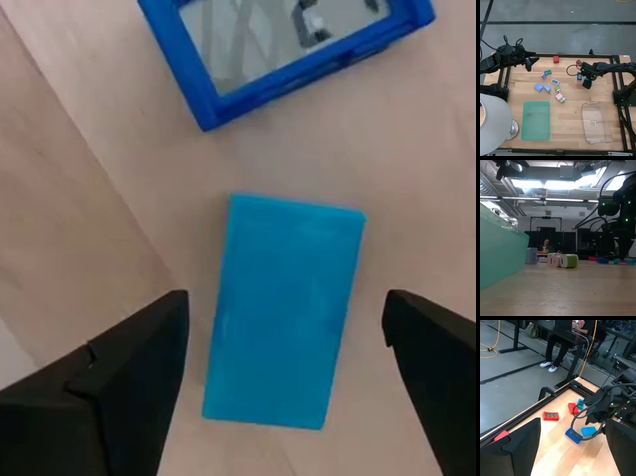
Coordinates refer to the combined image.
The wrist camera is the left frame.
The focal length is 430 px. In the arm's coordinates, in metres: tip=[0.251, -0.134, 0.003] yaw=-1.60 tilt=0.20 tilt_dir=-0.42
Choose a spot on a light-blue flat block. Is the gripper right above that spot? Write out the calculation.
Light-blue flat block: pixel (283, 313)
Spot straight below the gripper: (294, 305)
Error right in the picture ≈ -0.003 m
Error up in the picture ≈ -0.002 m
Picture right, in the arm's axes = (cos(yaw), sin(yaw)) = (cos(-1.60), sin(-1.60)) = (-0.029, -1.000)
Picture up, in the arm's axes = (-sin(yaw), cos(yaw)) = (1.000, -0.029)
Move = error right · picture right + error up · picture up = -0.003 · (-0.029, -1.000) + (-0.002) · (1.000, -0.029) = (-0.002, 0.003) m
New position = tip + move = (0.251, -0.134) + (-0.002, 0.003) = (0.249, -0.131) m
Length of the move = √((-0.002)² + 0.003²) = 0.004 m
Lined up (within 0.02 m)? 0.004 < 0.02, so yes
